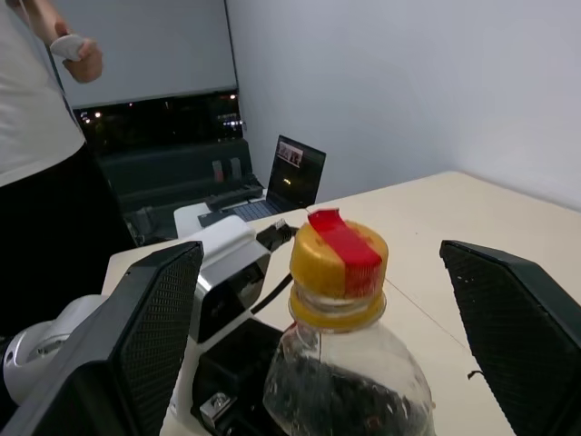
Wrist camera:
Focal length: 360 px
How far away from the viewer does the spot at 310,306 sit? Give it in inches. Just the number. 3.9
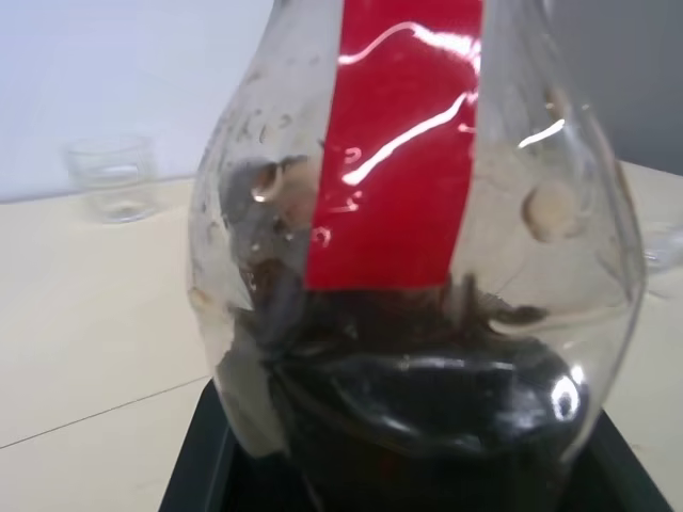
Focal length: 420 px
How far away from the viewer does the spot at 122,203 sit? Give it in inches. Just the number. 18.2
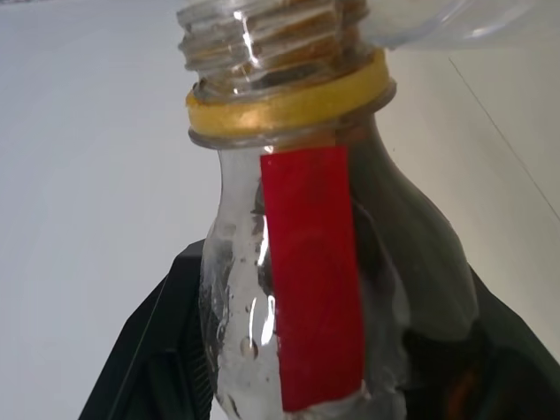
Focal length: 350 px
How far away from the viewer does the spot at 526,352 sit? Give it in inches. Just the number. 2.5
